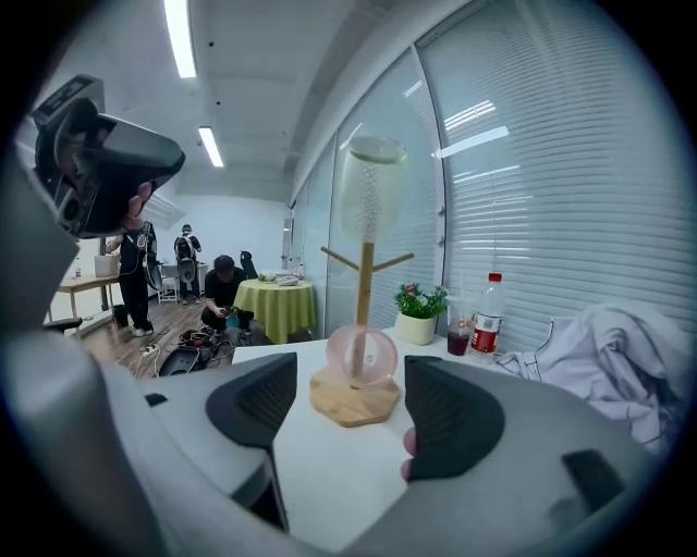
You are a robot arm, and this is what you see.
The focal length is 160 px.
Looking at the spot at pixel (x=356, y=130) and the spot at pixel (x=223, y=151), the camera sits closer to the spot at pixel (x=356, y=130).
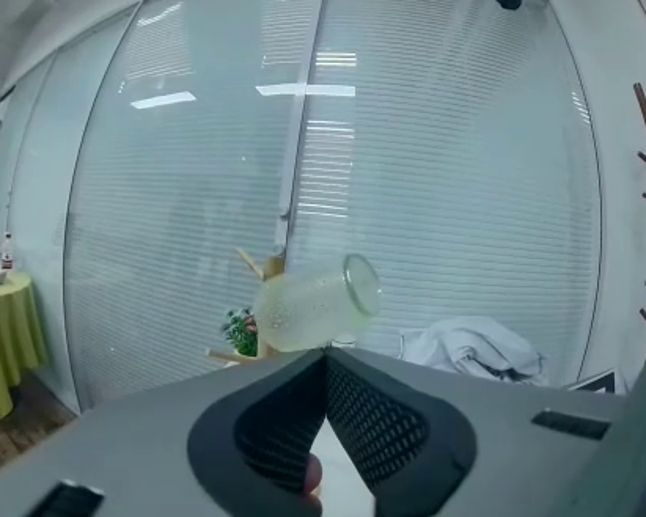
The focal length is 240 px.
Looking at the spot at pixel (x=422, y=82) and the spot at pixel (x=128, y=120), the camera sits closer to the spot at pixel (x=422, y=82).
